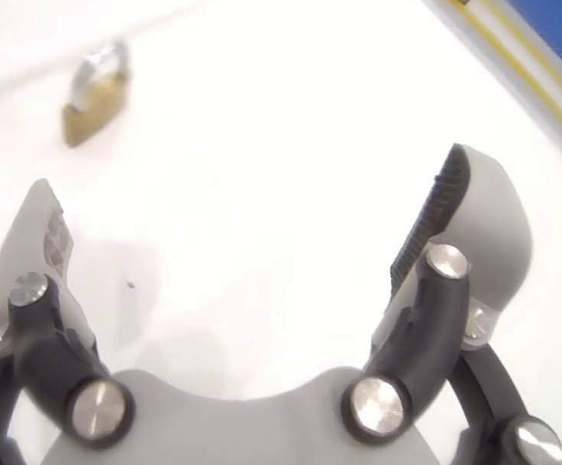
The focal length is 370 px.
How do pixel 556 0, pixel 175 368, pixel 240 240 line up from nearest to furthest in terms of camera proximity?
pixel 175 368, pixel 240 240, pixel 556 0

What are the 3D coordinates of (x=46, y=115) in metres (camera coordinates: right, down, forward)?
(-0.131, -0.063, 0.185)

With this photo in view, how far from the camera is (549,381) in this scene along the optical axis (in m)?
0.32

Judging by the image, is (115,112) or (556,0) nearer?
(115,112)

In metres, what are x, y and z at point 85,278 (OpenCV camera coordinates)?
(-0.097, 0.023, 0.181)

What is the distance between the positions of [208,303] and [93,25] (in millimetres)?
189

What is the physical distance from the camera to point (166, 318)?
0.20m

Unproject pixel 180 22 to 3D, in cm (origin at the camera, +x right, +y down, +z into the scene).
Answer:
(-7.3, -15.2, 24.0)

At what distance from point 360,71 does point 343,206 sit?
137 mm

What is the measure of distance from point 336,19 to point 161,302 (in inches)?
11.43

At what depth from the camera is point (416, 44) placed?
36.4cm

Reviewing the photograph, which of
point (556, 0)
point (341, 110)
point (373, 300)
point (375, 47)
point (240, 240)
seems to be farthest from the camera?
point (556, 0)

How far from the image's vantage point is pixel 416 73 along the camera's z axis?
35.0 centimetres

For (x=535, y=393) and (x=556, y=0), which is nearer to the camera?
(x=535, y=393)

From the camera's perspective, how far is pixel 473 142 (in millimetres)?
357

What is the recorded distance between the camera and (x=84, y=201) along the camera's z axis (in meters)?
0.19

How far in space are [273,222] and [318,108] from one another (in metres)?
0.10

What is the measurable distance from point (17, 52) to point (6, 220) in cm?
10.0

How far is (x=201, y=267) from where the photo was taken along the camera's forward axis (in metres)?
0.21

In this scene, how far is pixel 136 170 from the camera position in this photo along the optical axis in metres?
0.20

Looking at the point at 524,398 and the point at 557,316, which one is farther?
the point at 557,316

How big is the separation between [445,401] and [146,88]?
0.920 feet

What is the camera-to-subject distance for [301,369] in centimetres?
22.4
